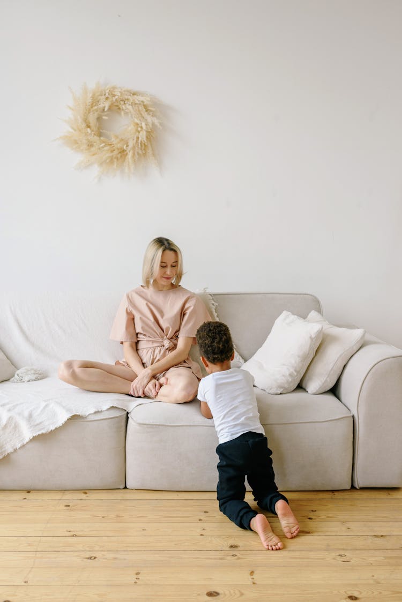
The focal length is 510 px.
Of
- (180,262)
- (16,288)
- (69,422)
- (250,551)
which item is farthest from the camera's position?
(16,288)

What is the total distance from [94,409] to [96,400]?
3.0 inches

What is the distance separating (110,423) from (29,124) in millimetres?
1721

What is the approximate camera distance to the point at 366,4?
273 centimetres

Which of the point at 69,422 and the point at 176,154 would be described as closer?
the point at 69,422

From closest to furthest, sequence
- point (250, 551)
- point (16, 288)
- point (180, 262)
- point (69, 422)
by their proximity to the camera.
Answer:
point (250, 551), point (69, 422), point (180, 262), point (16, 288)

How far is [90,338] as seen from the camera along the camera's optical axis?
251 cm

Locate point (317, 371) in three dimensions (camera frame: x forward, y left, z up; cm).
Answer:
(214, -48, -29)

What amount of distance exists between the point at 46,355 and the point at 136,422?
2.52ft

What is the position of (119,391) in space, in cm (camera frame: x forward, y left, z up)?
(218, 35, -39)

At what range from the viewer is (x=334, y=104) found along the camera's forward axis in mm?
2779

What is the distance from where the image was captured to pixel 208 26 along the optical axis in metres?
2.71

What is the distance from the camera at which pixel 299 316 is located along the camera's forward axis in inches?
101

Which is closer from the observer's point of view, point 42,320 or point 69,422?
point 69,422

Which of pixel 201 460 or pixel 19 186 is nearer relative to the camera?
pixel 201 460

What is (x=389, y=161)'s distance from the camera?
9.27ft

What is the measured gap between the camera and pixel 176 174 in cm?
279

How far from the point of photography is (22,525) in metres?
1.72

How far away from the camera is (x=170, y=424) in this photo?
1.93 m

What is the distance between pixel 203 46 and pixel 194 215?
893mm

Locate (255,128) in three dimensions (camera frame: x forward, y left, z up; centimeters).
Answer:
(278, -30, 94)

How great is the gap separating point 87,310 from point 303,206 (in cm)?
130

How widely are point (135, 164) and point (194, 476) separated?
1661 millimetres
